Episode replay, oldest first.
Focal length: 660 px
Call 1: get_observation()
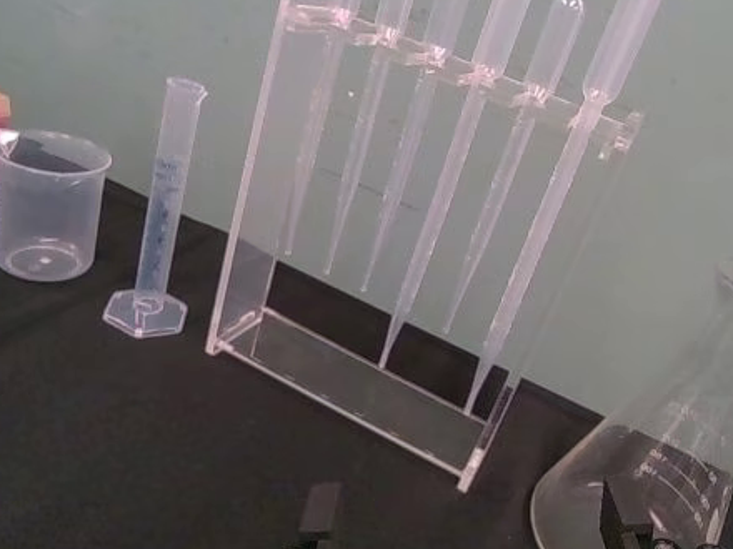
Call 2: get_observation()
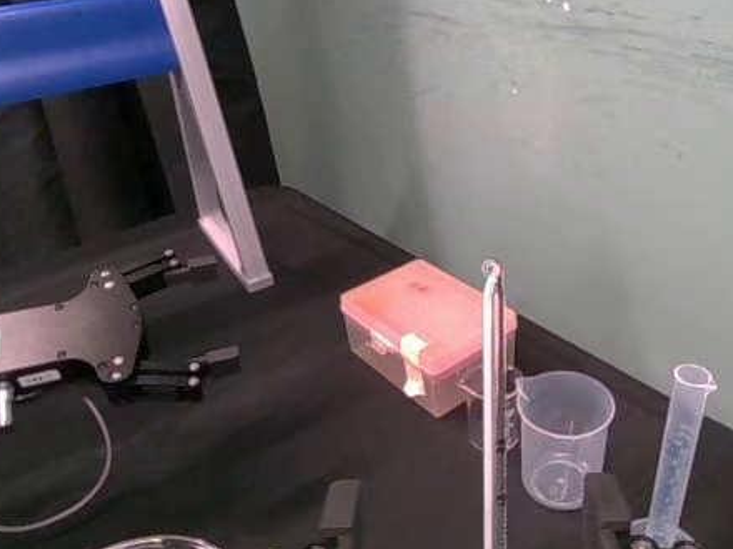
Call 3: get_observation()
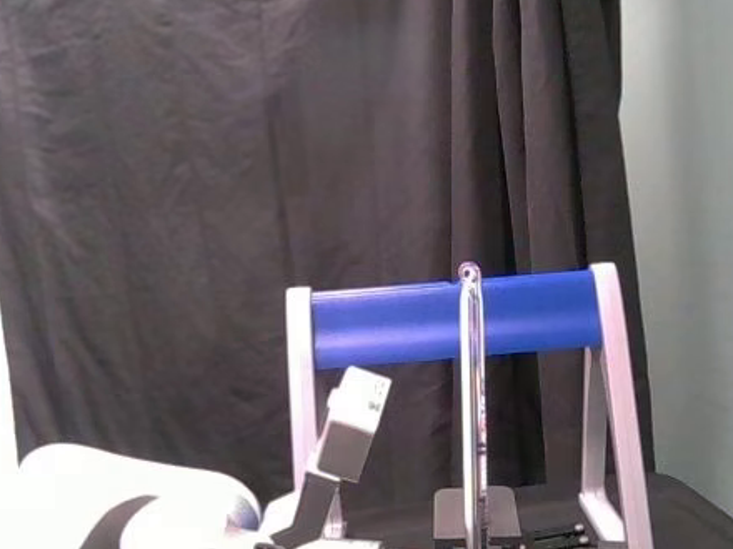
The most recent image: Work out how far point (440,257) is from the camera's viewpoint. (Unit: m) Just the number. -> 1.200
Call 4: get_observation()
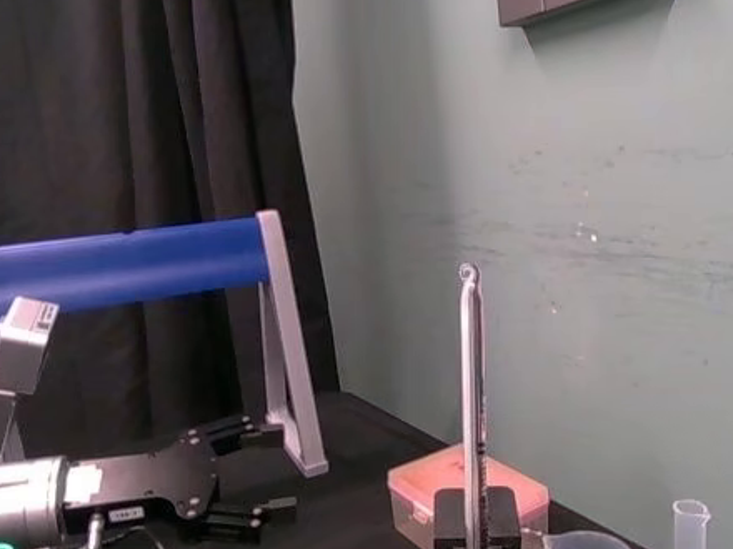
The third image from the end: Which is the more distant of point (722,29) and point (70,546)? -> point (722,29)
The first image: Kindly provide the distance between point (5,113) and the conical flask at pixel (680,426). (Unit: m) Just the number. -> 0.434
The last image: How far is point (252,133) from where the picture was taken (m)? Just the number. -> 1.038
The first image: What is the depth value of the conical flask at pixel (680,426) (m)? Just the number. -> 0.254
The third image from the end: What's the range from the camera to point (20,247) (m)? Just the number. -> 1.169
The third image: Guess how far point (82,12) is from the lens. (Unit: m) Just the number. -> 1.413
